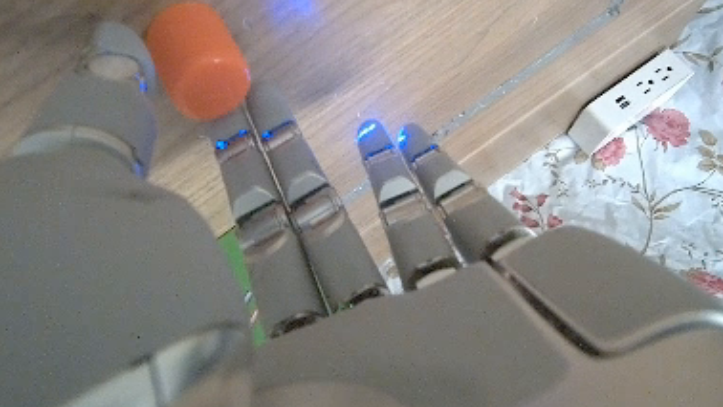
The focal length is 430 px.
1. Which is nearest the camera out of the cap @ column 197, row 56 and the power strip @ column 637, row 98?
the cap
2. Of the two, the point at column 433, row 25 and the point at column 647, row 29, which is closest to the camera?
the point at column 433, row 25
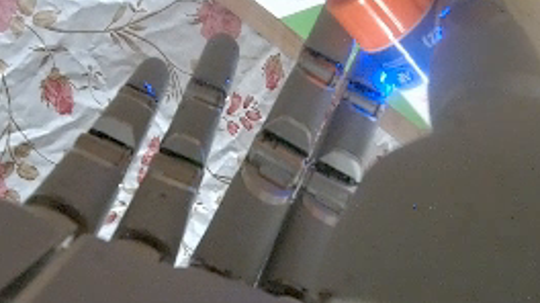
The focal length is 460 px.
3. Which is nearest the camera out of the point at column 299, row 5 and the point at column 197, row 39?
the point at column 299, row 5
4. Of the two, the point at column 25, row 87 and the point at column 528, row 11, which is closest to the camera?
the point at column 528, row 11
